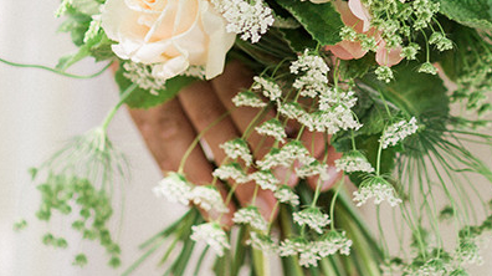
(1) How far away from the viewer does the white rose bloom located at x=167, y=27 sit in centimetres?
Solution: About 76 centimeters.
